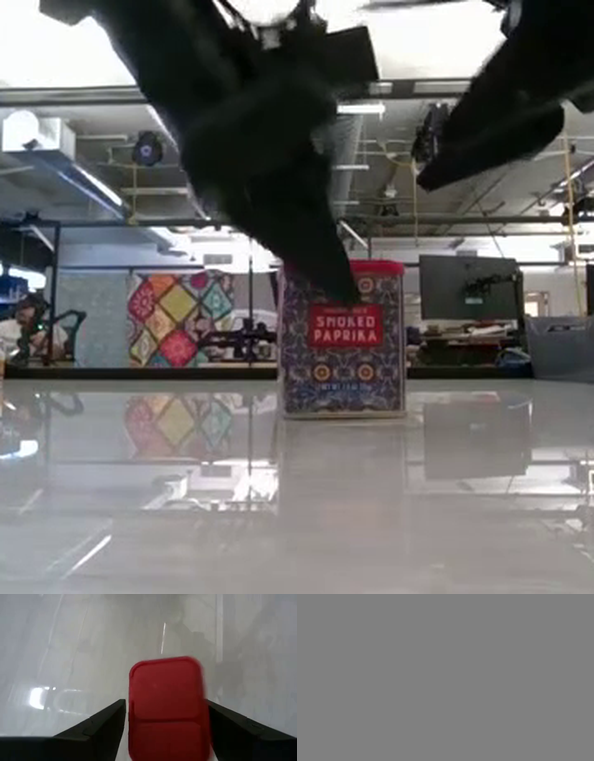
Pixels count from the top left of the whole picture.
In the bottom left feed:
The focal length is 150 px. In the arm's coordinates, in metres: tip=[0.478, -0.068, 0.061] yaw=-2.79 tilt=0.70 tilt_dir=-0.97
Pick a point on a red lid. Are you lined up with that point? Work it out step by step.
Red lid: pixel (167, 700)
Going straight down, the gripper lands at: (163, 705)
Offset right in the picture ≈ 0.006 m
Offset up in the picture ≈ -0.002 m
Picture right, in the arm's axes = (cos(yaw), sin(yaw)) = (cos(-2.79), sin(-2.79)) = (-0.939, -0.344)
Picture up, in the arm's axes = (-sin(yaw), cos(yaw)) = (0.344, -0.939)
Move = offset right × picture right + offset up × picture up = 0.006 × (-0.939, -0.344) + (-0.002) × (0.344, -0.939) = (-0.006, 0.000) m
Target = tip + move = (0.478, -0.068) + (-0.006, 0.000) = (0.472, -0.068) m
Length of the move = √((-0.006)² + 0.000²) = 0.006 m
Lined up (within 0.02 m)? 0.006 < 0.02, so yes
